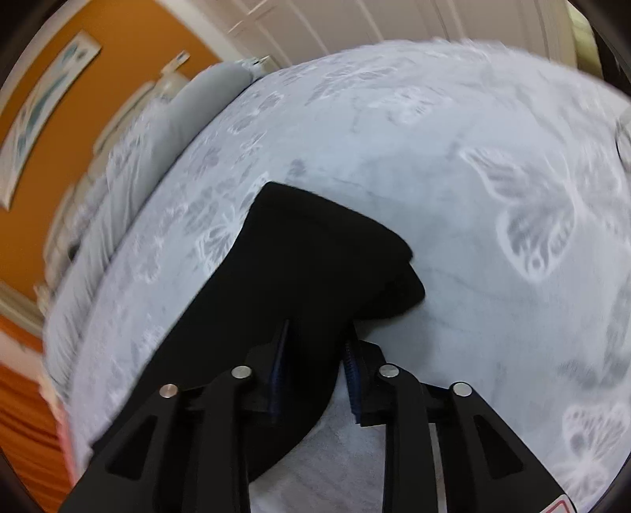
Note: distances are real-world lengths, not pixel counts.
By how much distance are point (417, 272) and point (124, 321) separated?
0.425 m

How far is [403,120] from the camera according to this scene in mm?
167

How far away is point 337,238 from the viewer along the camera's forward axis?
0.452 ft

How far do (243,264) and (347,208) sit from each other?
84 mm

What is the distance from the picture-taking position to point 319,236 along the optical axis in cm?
14.5

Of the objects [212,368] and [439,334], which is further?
[212,368]

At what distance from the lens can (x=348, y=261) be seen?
0.425 ft

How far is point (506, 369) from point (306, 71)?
1.781 ft

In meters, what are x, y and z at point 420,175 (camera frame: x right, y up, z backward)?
(0.065, 0.056, -0.136)

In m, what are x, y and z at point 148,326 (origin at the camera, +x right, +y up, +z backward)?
(-0.207, -0.074, -0.242)

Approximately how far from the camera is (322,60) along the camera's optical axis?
38.0 cm

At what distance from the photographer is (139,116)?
39.00 inches

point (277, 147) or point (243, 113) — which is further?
point (243, 113)

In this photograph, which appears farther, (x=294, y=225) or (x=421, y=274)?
(x=294, y=225)

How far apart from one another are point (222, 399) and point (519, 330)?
4.60 inches

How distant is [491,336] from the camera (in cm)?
8.2

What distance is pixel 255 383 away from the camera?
7.5 cm

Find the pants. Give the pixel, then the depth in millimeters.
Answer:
[300,268], 143 millimeters
